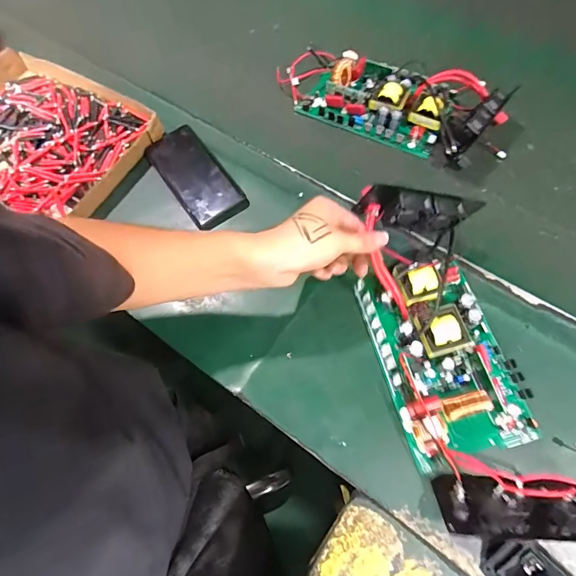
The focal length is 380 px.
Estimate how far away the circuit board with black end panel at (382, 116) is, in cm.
55.3
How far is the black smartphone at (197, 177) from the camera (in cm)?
52.4
